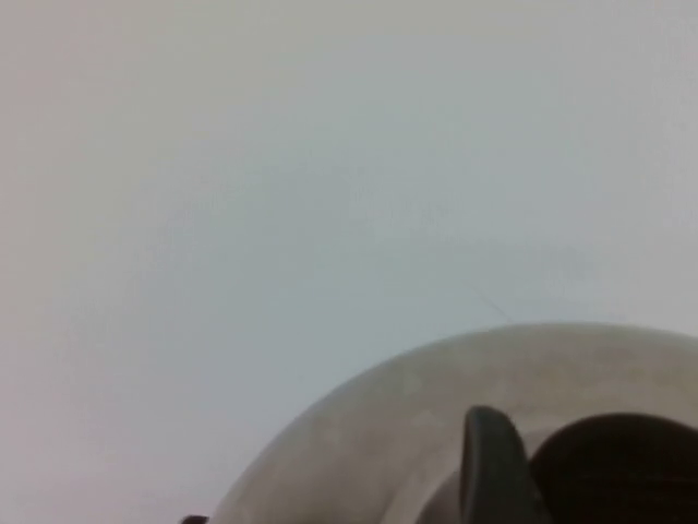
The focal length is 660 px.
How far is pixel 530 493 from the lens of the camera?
0.086 meters
